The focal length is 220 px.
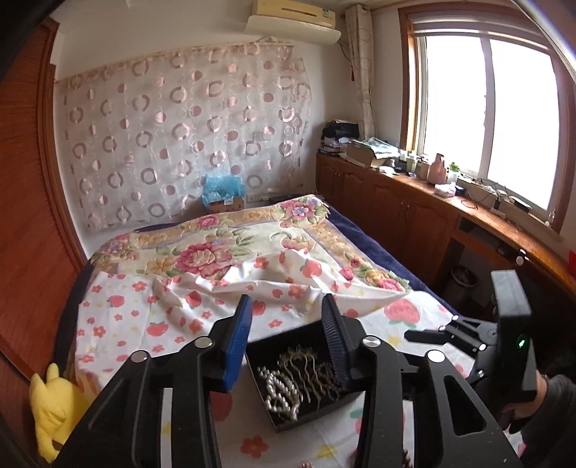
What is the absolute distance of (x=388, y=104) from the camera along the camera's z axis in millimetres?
1562

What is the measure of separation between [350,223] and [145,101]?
5.884ft

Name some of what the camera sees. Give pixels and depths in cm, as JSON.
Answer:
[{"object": "pearls", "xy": [279, 394], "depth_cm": 24.4}, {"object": "folded floral blanket", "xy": [223, 248], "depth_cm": 105.1}, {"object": "wooden cabinet", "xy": [403, 202], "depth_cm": 135.2}]

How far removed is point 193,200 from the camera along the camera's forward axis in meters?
1.830

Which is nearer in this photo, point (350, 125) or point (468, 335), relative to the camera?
point (468, 335)

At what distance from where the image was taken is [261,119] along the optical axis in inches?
67.26

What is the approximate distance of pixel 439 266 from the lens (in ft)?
3.900

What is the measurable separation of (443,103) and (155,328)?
234.5cm

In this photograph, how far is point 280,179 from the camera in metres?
2.054

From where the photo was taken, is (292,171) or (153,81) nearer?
(153,81)

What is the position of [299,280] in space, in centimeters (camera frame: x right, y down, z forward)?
(4.4, 12.9, 79.3)

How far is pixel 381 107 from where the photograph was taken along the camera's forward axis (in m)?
1.644

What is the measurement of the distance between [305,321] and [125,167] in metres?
1.800

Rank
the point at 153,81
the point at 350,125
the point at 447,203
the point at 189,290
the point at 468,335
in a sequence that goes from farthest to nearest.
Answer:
the point at 350,125 → the point at 153,81 → the point at 447,203 → the point at 189,290 → the point at 468,335

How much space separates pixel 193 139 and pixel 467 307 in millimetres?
2511

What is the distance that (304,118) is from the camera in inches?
72.59

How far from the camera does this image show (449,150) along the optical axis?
1347 millimetres

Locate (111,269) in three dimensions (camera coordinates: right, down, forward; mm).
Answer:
(-828, 115, 791)
